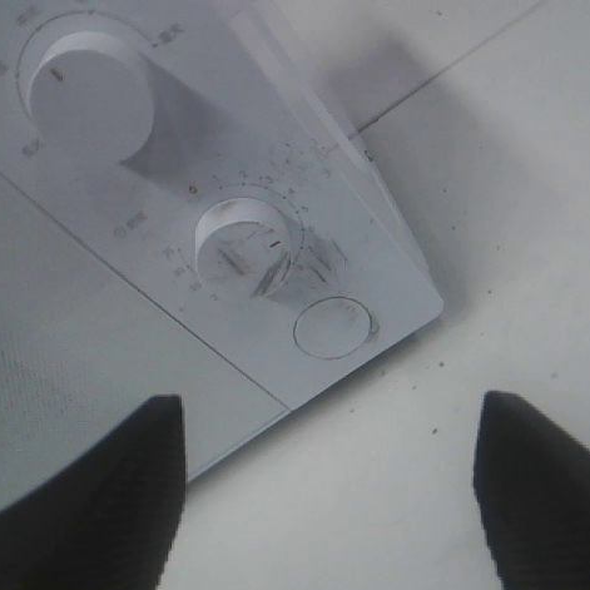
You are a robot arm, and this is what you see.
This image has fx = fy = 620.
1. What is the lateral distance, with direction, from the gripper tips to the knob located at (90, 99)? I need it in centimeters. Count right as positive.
-7.0
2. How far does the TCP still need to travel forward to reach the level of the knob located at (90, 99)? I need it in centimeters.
9.6
